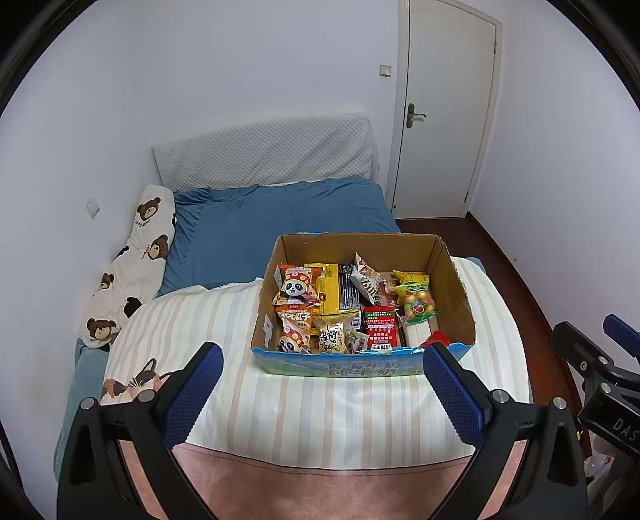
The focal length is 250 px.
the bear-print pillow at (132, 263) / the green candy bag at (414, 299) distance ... 49 in.
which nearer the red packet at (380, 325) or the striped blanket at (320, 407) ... The striped blanket.
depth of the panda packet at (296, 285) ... 17 in.
